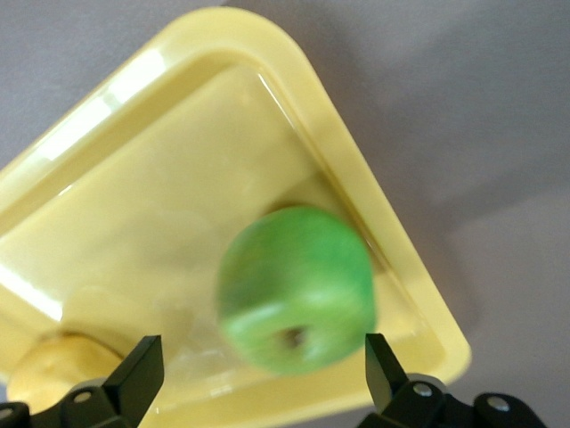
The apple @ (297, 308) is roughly 8 cm across.
